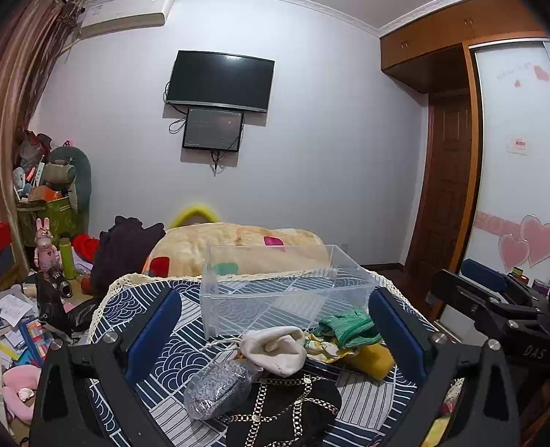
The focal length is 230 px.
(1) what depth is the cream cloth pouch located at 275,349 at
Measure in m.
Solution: 0.20m.
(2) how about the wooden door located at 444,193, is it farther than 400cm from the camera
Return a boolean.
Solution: False
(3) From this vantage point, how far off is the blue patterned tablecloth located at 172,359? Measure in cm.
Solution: 22cm.
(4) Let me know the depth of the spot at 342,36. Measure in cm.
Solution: 147cm.
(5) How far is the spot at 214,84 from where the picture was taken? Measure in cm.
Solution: 130cm.
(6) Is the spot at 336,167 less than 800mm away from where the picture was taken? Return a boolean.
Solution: False
